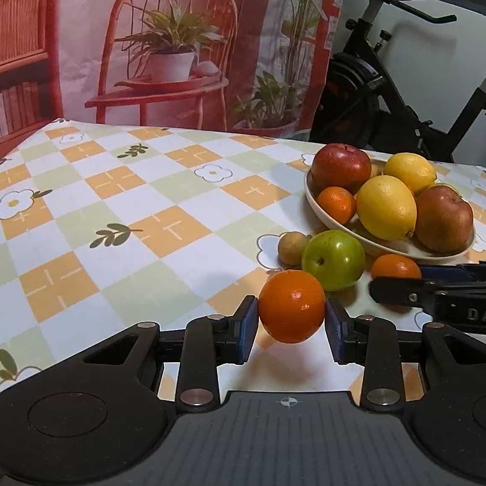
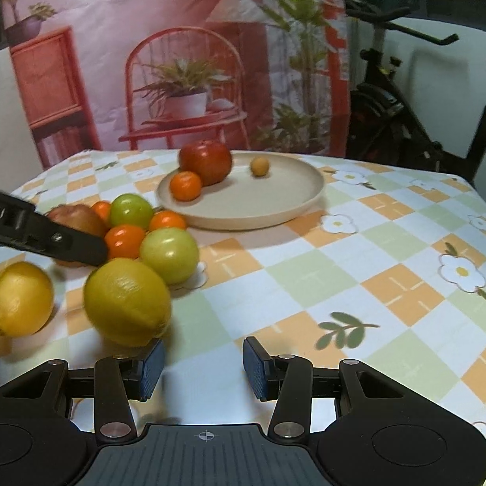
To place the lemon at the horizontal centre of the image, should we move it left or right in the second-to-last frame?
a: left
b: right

a

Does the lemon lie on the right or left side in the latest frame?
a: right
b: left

b

